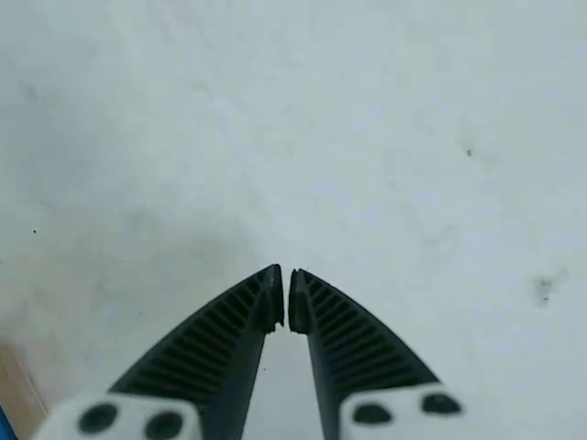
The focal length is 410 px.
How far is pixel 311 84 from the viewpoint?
0.151 meters

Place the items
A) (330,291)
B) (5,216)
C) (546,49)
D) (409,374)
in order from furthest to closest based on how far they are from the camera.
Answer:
(5,216) > (546,49) > (330,291) > (409,374)

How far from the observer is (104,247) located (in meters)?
0.166

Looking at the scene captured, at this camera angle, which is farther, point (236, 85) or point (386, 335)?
point (236, 85)

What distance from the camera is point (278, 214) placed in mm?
160

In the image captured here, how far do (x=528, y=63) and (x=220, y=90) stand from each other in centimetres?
11.0

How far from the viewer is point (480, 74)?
147 mm

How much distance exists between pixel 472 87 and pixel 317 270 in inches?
3.47

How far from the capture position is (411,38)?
14.7 cm

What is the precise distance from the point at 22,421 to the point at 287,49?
186mm

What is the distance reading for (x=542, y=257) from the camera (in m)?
0.157

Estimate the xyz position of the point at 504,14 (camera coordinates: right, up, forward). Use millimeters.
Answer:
(70, 72, 144)

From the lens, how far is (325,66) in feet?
0.491

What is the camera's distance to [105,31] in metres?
0.152

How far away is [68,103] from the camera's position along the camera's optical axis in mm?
157

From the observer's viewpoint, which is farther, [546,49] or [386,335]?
[546,49]

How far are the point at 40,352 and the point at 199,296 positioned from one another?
2.89 inches

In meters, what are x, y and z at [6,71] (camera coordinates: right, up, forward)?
(-0.112, 0.056, 0.156)

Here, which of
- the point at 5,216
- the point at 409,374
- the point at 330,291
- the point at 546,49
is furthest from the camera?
the point at 5,216

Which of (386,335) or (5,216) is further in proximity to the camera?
(5,216)

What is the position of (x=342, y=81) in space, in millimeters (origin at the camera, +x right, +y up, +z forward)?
(14, 51, 150)

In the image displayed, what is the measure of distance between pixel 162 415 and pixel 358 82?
4.82 inches

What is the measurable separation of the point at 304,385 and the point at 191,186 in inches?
3.66
